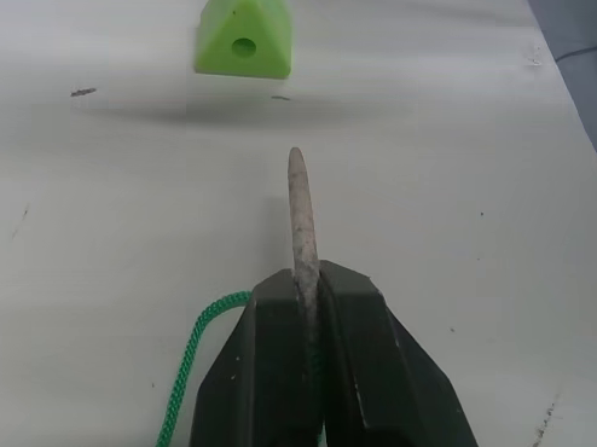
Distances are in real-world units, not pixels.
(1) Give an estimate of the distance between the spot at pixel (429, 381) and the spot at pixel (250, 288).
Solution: Somewhere around 55 millimeters.
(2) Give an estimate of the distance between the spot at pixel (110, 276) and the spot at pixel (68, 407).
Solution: Somewhere around 30 millimeters.
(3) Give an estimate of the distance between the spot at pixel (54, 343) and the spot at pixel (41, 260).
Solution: Somewhere around 22 millimeters.
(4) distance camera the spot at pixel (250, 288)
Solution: Roughly 112 millimeters from the viewpoint.
